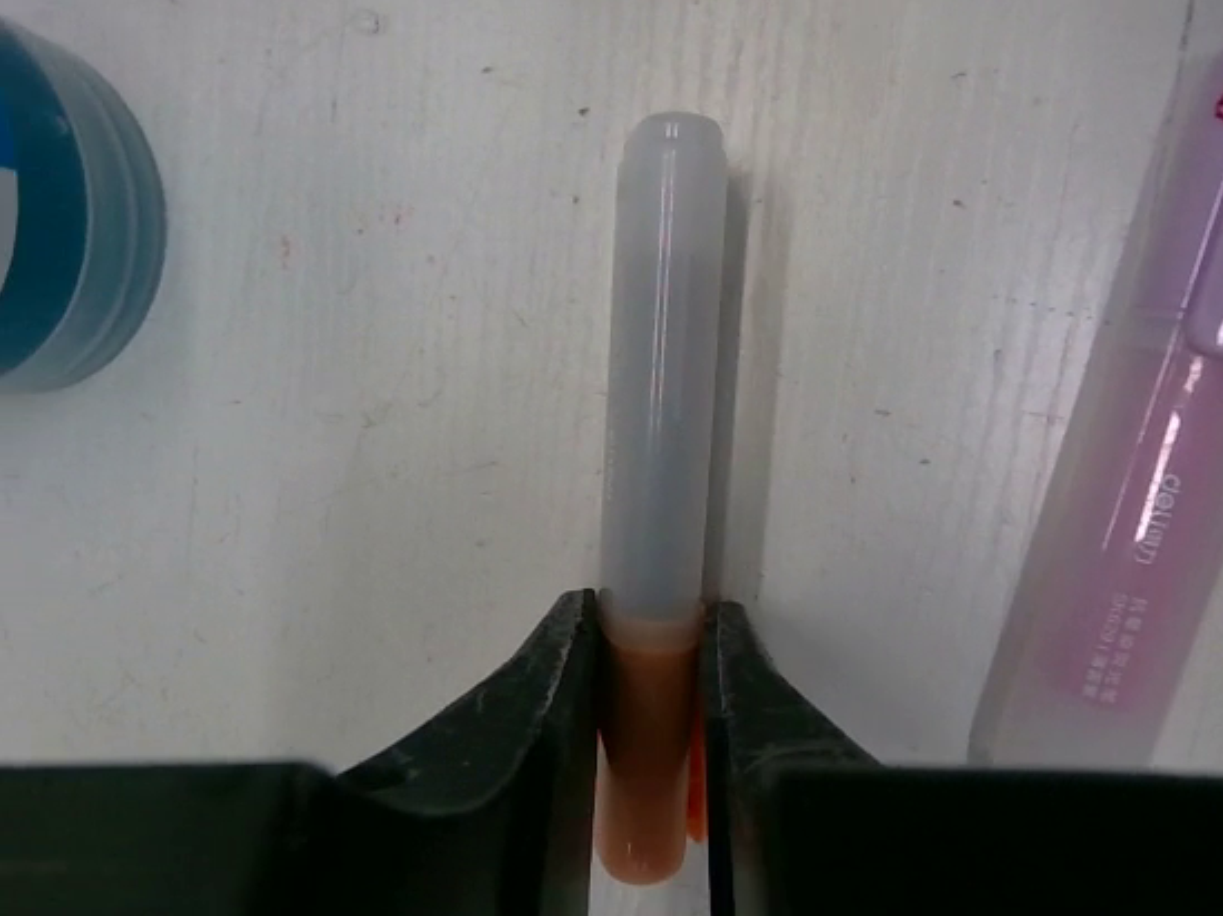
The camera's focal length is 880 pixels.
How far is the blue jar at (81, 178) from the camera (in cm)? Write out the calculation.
True size ≈ 5.3 cm
Edges: (81, 61), (81, 377)
Size in the image = 377 − 61 = 316 px
Distance = focal length × true size ÷ size in the image = 880 × 5.3 ÷ 316 = 14.8 cm
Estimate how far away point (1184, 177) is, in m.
0.126
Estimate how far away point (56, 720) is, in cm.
17.1
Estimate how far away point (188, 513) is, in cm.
16.1
